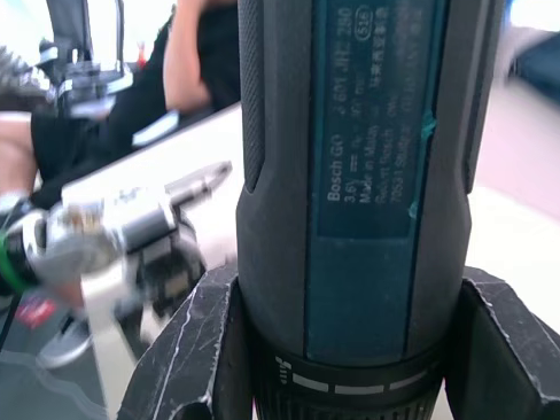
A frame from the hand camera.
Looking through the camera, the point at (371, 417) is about 71 mm away.
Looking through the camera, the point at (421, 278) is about 63 mm away.
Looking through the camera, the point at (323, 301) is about 64 mm away.
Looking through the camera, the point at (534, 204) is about 395 mm away.
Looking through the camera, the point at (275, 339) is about 71 mm away.
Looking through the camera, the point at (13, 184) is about 1241 mm away.
